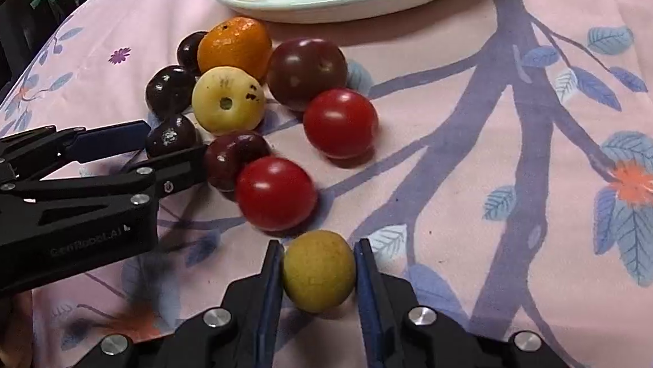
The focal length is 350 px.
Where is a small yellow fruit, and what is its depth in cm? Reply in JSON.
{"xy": [318, 272], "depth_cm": 10.4}
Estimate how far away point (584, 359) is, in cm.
8.2
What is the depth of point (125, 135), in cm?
19.2
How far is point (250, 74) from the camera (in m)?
0.20
